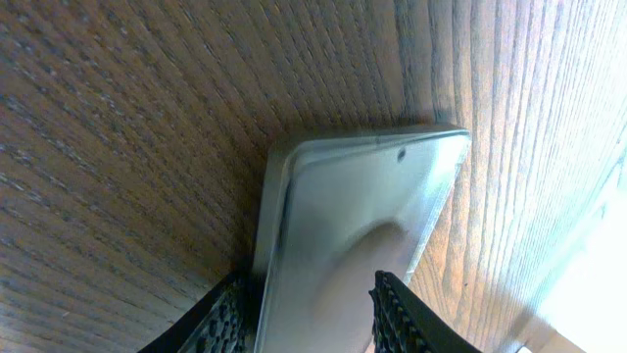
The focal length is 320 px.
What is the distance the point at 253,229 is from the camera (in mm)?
93

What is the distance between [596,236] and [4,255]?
2.140 ft

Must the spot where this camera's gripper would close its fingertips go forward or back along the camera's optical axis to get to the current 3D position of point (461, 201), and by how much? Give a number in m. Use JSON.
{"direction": "forward", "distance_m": 0.069}

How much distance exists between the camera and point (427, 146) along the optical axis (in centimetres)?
11.1

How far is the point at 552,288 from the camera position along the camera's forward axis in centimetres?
48.6

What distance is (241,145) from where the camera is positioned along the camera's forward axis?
0.258ft

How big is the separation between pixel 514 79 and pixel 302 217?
0.114 m

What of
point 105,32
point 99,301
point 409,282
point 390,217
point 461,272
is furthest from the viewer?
point 461,272

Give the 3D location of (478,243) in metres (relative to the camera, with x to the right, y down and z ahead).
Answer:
(0.107, 0.044, 0.208)

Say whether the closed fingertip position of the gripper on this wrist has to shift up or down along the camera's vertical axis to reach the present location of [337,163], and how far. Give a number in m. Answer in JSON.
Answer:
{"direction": "up", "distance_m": 0.037}

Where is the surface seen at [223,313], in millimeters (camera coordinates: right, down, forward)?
(-23, 34, 79)

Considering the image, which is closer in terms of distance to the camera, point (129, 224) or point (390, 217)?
point (129, 224)

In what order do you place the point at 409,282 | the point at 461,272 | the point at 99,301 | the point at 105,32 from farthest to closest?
the point at 461,272 → the point at 409,282 → the point at 99,301 → the point at 105,32

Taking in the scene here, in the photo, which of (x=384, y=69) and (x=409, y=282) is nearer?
(x=384, y=69)

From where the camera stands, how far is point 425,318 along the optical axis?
68 millimetres

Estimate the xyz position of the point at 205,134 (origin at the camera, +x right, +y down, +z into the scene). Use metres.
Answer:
(-0.025, -0.010, 0.073)

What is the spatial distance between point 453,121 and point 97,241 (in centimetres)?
12.3

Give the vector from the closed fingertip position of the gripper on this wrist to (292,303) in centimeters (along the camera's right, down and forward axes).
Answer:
(-0.7, 1.0, 1.5)

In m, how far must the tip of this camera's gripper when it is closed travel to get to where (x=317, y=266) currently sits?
0.014

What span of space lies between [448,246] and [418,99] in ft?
0.350

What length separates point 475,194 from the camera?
170 mm

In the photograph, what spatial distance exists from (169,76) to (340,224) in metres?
0.065

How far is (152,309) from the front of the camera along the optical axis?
8.8 centimetres

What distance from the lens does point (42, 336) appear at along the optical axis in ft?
0.244

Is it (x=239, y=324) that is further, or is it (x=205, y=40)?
(x=239, y=324)

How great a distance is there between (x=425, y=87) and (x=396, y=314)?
7.3cm

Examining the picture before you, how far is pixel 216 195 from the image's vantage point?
0.081m
